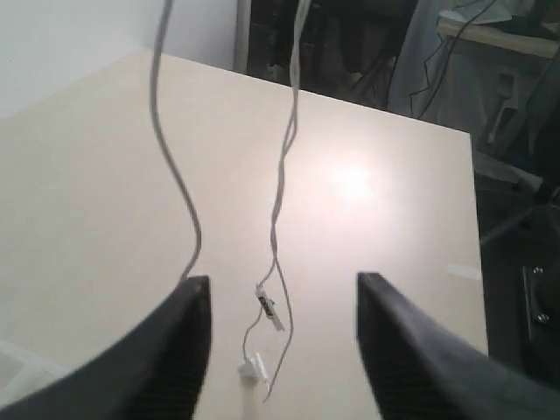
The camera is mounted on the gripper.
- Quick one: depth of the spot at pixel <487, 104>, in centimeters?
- 172.4 cm.
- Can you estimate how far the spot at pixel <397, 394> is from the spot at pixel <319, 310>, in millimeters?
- 370 mm.
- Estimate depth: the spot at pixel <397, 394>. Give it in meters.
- 0.088 m.
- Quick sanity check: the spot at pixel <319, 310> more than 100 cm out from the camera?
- No.
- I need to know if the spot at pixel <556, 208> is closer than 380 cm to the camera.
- Yes.
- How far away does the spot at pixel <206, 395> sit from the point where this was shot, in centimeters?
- 36.4 cm.
